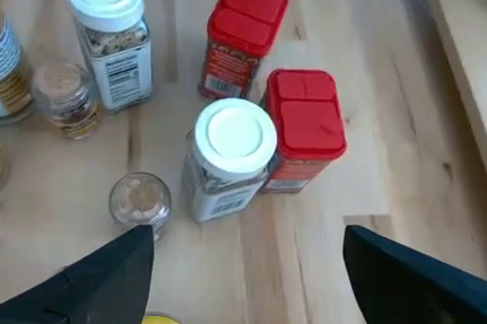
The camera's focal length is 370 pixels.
[request] How far are the fingers' ends from the white-lidded jar seen at (229, 158)? (Unit: mm) Answer in a sentence.
[reply] I estimate 85 millimetres.
[request] how to center the jaws on the red tin seen at (306, 125)? left or right, up or down, how much
(Unit: mm) Answer in a sentence.
[reply] The offset is 46 millimetres right and 5 millimetres up.
[request] How far is the red tin seen at (306, 125) beyond where the jaws currently end, along the gripper axis? (Unit: mm) Tell me briefly.
[reply] 134 millimetres from the fingertips.
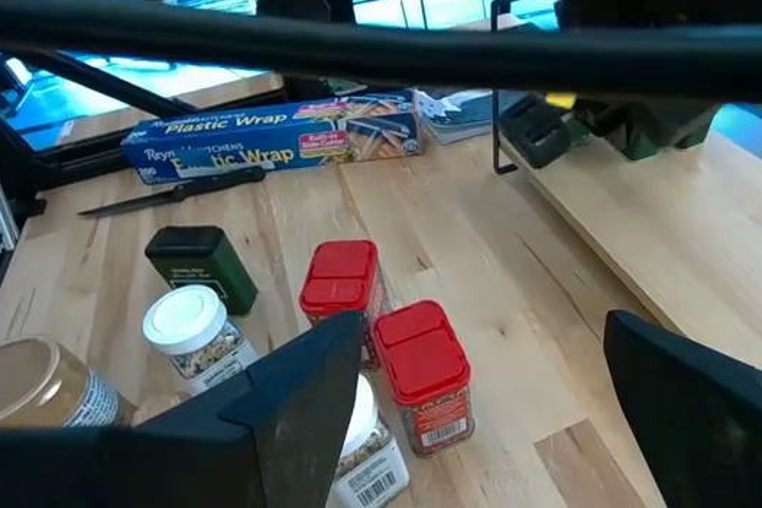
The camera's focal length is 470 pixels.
[request] How far are the fingers' ends from the dark green tin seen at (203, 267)? (Unit: mm) Answer in a sentence.
[reply] I estimate 325 millimetres.
[request] how to center the jaws on the tan lid? left or right, up or down, how much
(Unit: mm) Answer in a sentence.
[reply] The offset is 230 millimetres left and 98 millimetres down.
[request] How far is the tan lid beyond where the jaws currently end, along the gripper axis? (Unit: mm) Tell me briefly.
[reply] 114 millimetres from the fingertips.
